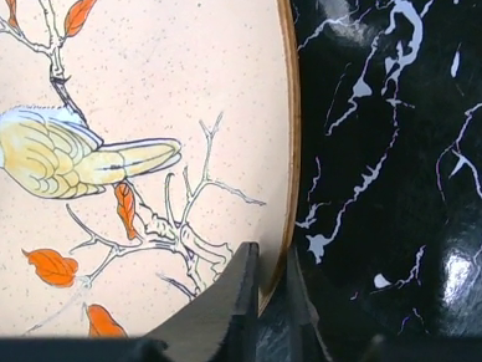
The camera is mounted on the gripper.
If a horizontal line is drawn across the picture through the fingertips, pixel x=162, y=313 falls below it.
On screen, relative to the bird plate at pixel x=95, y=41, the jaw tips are lower.
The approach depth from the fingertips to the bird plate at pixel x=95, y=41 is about 3.1 in.
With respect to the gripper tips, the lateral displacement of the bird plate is 2.6 in to the left.
